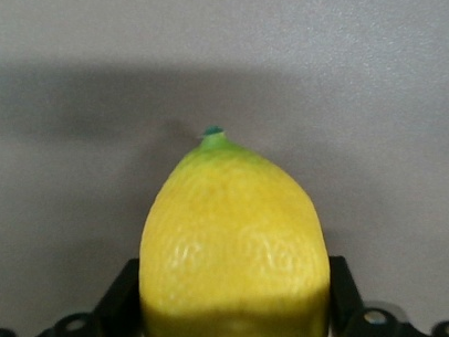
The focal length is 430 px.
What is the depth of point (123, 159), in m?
0.18
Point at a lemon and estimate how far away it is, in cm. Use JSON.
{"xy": [235, 264], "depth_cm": 11.1}
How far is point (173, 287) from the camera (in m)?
0.11
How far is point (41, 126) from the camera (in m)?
0.18
